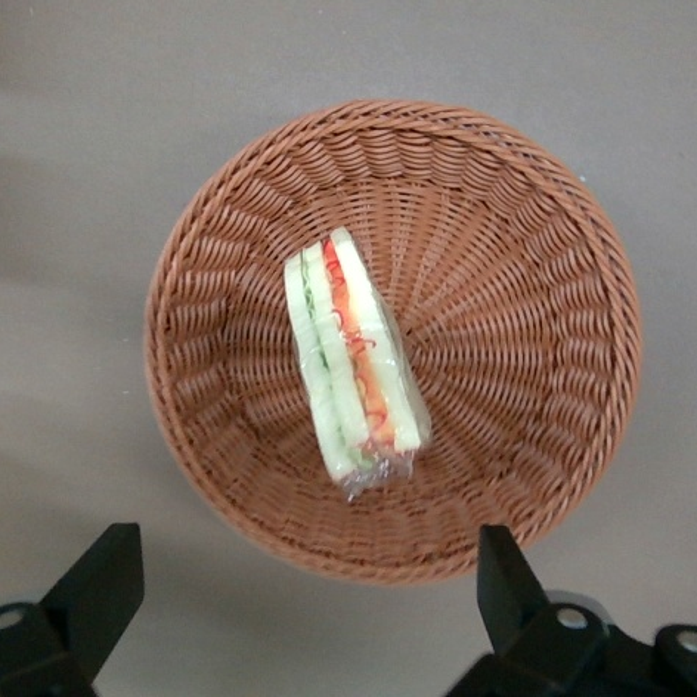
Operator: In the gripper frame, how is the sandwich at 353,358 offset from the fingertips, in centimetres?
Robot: Right 1.1 centimetres, up 2.6 centimetres and forward 13.8 centimetres
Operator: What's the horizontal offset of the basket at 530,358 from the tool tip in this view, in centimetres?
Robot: Right 12.7 centimetres
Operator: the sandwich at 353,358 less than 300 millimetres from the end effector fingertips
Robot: Yes
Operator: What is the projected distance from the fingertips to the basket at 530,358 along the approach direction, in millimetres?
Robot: 215 millimetres
